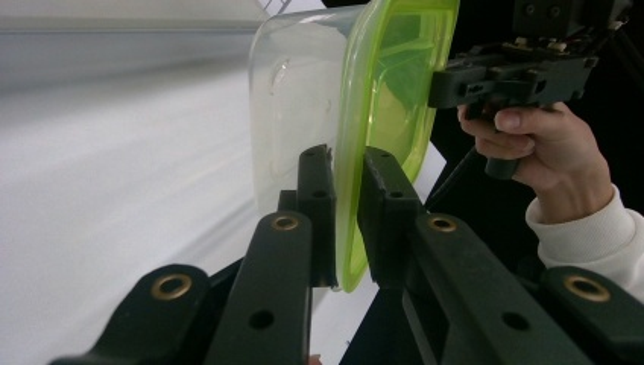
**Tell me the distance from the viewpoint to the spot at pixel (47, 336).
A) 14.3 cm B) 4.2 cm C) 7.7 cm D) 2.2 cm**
A) 14.3 cm

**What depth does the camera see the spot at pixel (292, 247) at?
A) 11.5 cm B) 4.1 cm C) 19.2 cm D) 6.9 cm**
D) 6.9 cm

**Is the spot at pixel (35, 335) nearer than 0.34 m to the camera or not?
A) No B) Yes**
B) Yes

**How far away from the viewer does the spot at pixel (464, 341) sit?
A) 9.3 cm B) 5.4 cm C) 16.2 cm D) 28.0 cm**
B) 5.4 cm

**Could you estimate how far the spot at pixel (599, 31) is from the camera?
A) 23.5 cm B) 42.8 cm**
A) 23.5 cm

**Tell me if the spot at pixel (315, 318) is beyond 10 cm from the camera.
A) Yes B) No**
A) Yes

